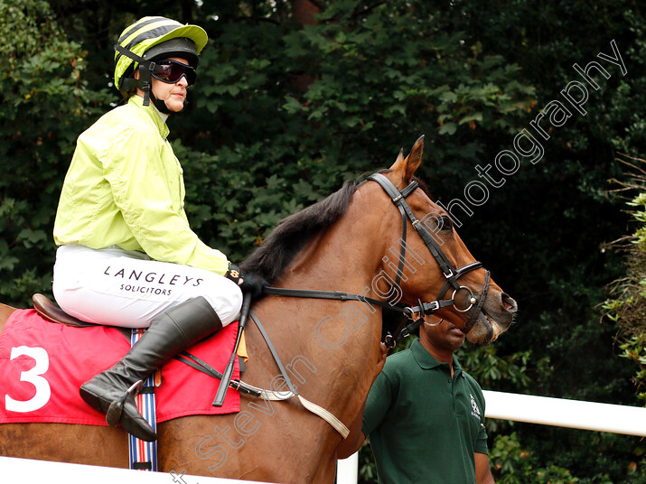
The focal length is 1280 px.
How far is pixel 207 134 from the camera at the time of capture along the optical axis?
13404 mm

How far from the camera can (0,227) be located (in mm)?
11529

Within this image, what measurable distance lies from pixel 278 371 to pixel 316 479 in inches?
18.2

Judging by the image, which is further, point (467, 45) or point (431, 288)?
point (467, 45)

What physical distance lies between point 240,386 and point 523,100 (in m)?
7.86

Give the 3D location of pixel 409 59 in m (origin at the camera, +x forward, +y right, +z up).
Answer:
(12.10, 0.82, 1.73)

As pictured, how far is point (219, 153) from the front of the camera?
41.2 feet

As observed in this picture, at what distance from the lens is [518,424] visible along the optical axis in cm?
1394

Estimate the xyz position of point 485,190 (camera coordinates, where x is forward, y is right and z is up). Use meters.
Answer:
(14.42, 1.84, 0.58)

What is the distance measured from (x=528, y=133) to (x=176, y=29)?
22.3 ft

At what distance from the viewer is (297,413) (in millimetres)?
5145

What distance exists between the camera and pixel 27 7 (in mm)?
11231

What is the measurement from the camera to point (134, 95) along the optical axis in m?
5.71

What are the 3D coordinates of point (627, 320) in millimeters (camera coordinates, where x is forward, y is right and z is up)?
(9677, 2310, -593)

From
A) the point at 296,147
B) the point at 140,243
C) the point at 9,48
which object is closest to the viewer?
the point at 140,243

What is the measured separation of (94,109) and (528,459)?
5418 millimetres

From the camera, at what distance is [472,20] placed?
46.6ft

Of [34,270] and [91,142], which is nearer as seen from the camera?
[91,142]

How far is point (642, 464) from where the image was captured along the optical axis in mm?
13469

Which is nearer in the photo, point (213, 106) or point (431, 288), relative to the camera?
point (431, 288)

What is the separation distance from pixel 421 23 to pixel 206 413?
8906mm

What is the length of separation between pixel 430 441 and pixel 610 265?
29.6 feet

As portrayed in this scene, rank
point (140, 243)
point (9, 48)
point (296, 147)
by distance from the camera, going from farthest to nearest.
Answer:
point (296, 147) → point (9, 48) → point (140, 243)
